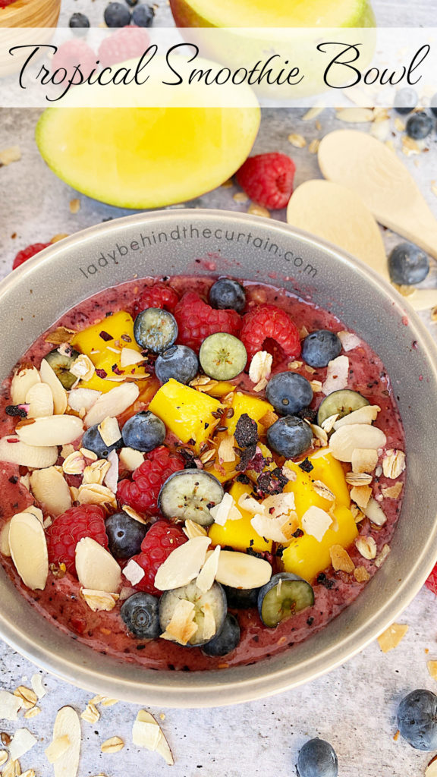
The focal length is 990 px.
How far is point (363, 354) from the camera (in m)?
0.329
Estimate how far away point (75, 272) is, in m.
0.325
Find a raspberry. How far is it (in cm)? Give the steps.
Pixel: (74, 533)
Edge pixels: (48, 559), (101, 508)
Apparent size = √((101 - 48)² + (559 - 508)²) = 74 px
Actual size ≈ 2.2 cm
Distance from the camera = focal length × actual size / apparent size = 990 × 2.2 / 74 = 29.4 cm
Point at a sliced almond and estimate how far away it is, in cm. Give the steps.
Pixel: (29, 549)
Edge pixels: (22, 513), (36, 588)
Apparent size = √((36 - 22)² + (588 - 513)²) = 76 px
Actual size ≈ 2.3 cm
Distance from the camera = focal length × actual size / apparent size = 990 × 2.3 / 76 = 30.0 cm
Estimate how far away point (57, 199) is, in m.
0.394
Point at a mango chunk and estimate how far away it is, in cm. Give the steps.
Pixel: (108, 350)
Edge pixels: (102, 391), (114, 313)
Apparent size = √((114 - 102)² + (391 - 313)²) = 79 px
Actual size ≈ 2.6 cm
Distance from the camera = focal length × actual size / apparent size = 990 × 2.6 / 79 = 32.6 cm
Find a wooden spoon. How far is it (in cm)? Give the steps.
Pixel: (338, 221)
Edge pixels: (297, 189), (386, 259)
Apparent size = √((386 - 297)² + (259 - 189)²) = 113 px
Actual size ≈ 4.5 cm
Distance from the camera = focal length × actual size / apparent size = 990 × 4.5 / 113 = 39.4 cm
